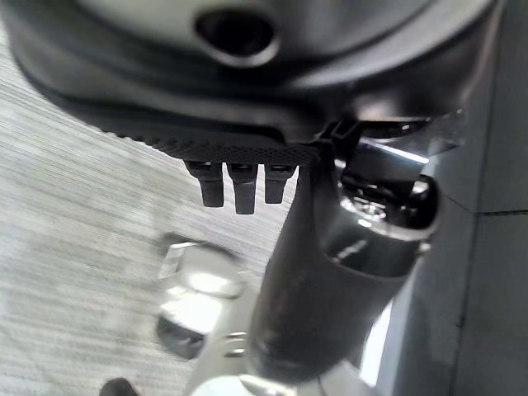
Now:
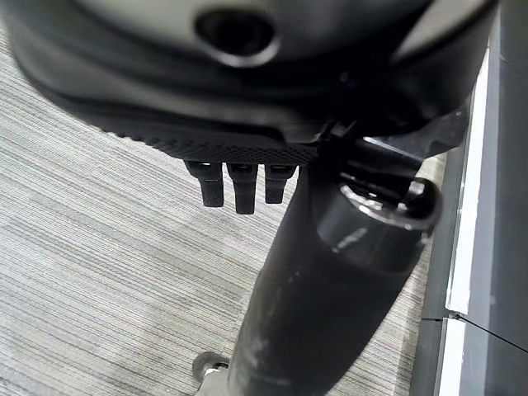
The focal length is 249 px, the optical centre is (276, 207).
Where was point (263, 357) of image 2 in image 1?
on the gripper
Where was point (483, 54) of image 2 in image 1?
on the gripper
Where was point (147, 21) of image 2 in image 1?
on the gripper
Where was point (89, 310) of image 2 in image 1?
[69, 166]
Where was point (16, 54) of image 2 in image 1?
on the gripper
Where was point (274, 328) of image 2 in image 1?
on the gripper
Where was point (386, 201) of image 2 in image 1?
on the gripper
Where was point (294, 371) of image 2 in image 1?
on the gripper
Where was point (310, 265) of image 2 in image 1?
on the gripper
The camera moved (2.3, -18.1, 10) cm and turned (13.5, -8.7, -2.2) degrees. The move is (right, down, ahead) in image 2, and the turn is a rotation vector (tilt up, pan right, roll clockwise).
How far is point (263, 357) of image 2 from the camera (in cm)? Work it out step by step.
Same point in image 1: it moves with the camera, so can't triangulate
Depth by eye: about 8.0 cm
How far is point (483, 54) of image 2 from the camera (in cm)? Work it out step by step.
Same point in image 1: it moves with the camera, so can't triangulate
Depth by eye: about 4.8 cm
